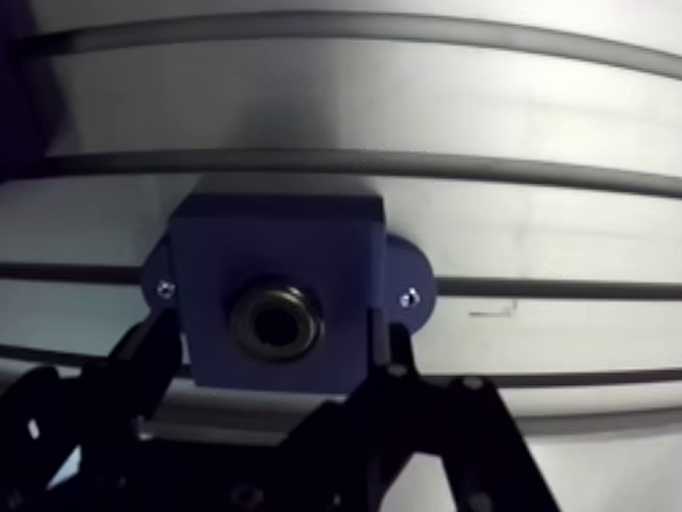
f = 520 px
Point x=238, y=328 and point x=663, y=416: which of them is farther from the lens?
Point x=663, y=416.
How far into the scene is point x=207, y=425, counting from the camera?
9.6 inches.
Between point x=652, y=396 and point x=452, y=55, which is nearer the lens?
Point x=452, y=55.
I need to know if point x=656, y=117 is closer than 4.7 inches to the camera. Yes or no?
No.
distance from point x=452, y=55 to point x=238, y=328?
4.8 inches.
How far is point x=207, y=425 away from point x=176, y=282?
3.8 inches.
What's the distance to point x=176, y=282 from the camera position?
7.2 inches.
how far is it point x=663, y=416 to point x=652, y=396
0.7 inches.
